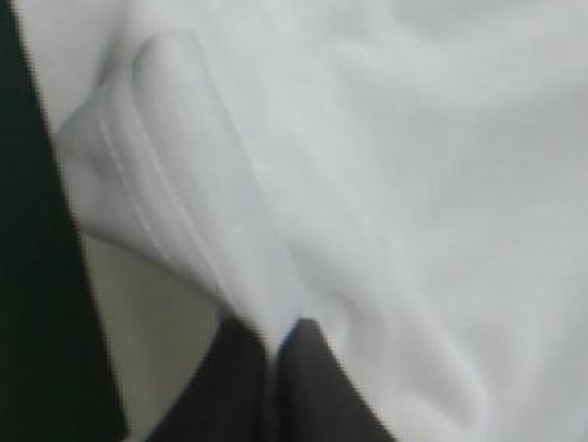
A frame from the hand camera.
foreground pick, the point at (233, 259) vs the point at (537, 63): the point at (233, 259)
measured depth of the point at (176, 236): 12.4 centimeters
the point at (290, 19) distance from viewpoint: 20.5 centimeters
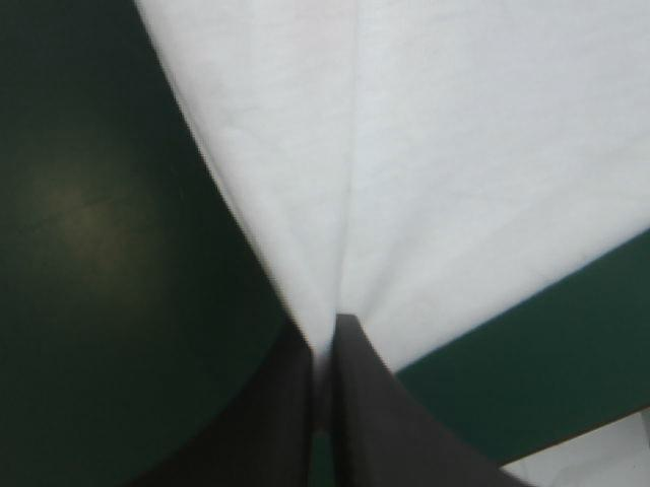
foreground pick, the point at (287, 469) vs the point at (195, 379): the point at (287, 469)
measured depth of the point at (306, 403): 8.7 centimeters
the point at (382, 453) distance from viewpoint: 6.5 centimeters
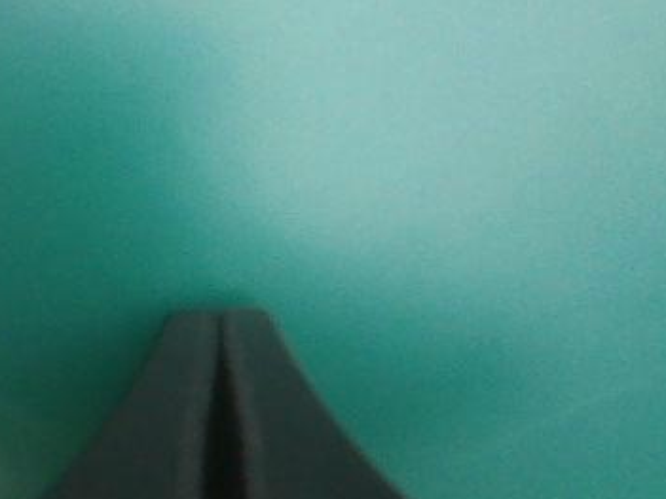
measured depth of the point at (291, 382): 9.9 centimeters
the point at (380, 158) distance from viewpoint: 11.9 centimeters
